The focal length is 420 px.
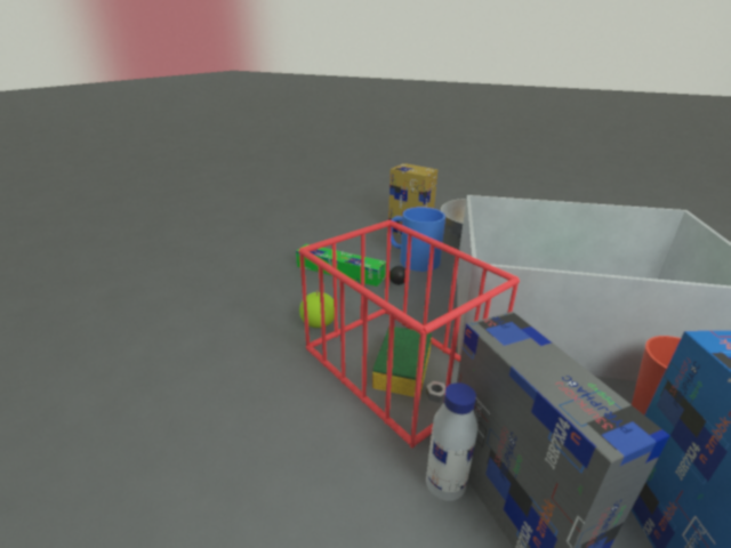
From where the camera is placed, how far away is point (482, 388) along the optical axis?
423 mm

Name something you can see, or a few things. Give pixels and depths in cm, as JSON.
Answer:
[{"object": "box", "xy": [410, 190], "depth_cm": 101.3}, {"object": "bottle", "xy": [452, 443], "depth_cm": 42.2}]

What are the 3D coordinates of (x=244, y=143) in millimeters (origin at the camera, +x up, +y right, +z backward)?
(611, -563, -1981)

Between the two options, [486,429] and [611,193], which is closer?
[486,429]

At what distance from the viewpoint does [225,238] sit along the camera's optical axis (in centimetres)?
105.9

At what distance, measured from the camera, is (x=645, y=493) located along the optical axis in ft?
1.43

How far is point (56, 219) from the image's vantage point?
45.23 inches

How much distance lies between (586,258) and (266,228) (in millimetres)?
756

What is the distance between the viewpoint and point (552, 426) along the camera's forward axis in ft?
1.11

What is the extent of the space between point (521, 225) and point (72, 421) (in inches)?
31.91

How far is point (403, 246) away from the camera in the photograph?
92.0 centimetres

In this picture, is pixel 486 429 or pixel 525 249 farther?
pixel 525 249

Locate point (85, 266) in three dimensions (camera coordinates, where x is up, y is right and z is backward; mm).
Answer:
(16, -610, -922)

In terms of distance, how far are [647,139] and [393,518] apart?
240.5 centimetres

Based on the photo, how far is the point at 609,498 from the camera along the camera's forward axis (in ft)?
1.06

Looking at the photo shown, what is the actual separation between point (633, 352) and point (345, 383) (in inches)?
16.41

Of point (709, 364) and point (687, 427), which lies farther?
point (687, 427)

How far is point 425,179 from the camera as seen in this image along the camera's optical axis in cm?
98.1
